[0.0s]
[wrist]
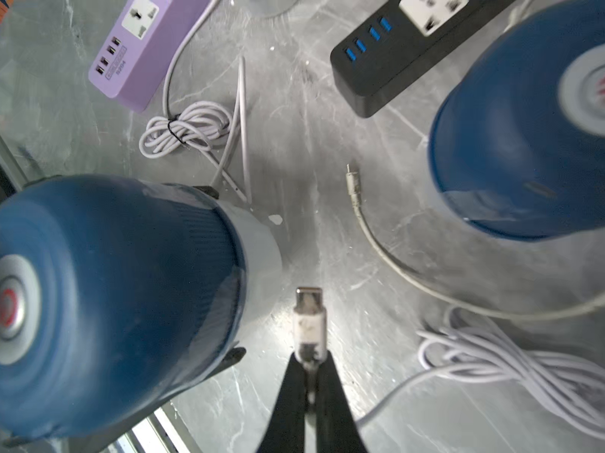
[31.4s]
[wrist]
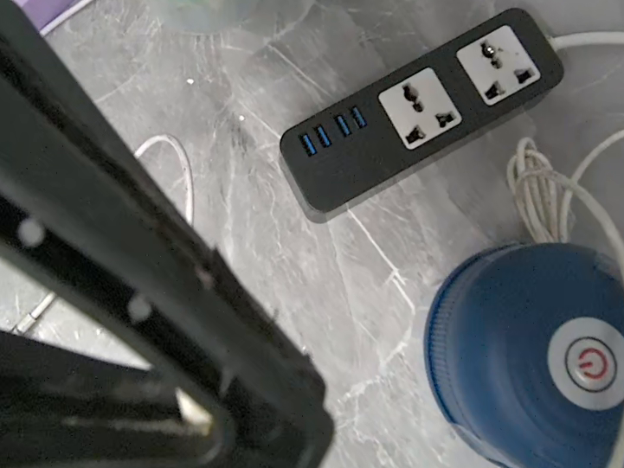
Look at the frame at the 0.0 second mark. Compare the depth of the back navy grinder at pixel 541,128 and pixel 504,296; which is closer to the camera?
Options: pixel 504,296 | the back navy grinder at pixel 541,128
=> the back navy grinder at pixel 541,128
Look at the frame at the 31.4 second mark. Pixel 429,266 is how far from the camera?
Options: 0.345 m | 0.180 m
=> 0.345 m
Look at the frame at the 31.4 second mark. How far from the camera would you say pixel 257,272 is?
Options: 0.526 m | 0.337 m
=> 0.337 m
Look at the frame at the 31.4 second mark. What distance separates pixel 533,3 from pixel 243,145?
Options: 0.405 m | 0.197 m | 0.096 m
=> 0.197 m
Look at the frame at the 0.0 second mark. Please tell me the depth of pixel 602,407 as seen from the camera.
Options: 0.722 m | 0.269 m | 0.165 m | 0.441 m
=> 0.165 m
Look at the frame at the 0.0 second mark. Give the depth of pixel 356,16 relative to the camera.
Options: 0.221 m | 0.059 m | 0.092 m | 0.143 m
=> 0.221 m
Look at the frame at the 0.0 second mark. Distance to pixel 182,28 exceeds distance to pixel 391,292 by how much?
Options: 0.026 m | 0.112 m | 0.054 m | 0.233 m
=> 0.054 m
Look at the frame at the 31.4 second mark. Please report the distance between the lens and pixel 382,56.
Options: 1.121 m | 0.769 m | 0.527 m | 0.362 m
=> 0.362 m
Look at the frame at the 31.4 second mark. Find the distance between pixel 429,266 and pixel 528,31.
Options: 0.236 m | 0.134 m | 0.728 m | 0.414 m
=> 0.134 m
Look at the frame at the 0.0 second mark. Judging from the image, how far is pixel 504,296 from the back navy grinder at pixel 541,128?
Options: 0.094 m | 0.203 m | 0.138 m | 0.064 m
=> 0.138 m
